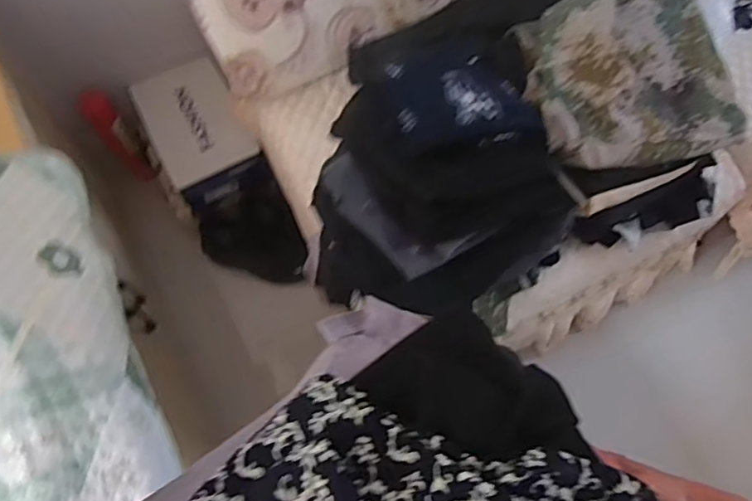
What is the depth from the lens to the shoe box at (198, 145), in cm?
132.1
